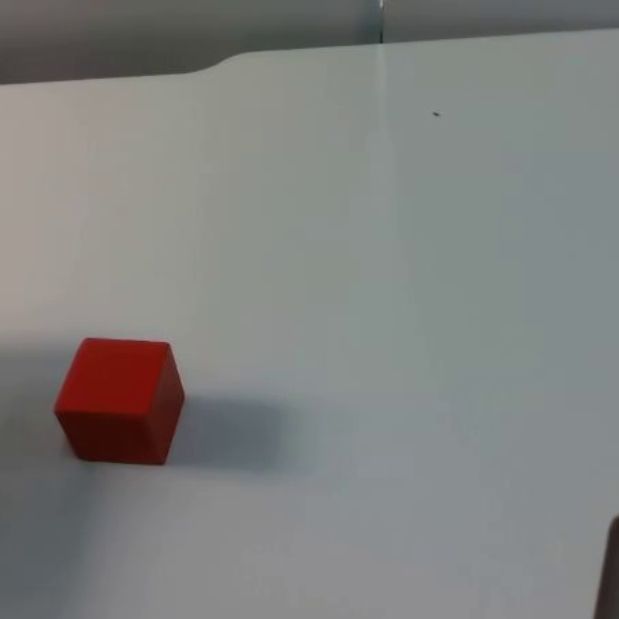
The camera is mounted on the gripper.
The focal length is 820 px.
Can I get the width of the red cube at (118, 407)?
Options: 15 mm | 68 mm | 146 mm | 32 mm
68 mm
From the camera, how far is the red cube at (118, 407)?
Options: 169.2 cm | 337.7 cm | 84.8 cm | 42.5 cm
42.5 cm
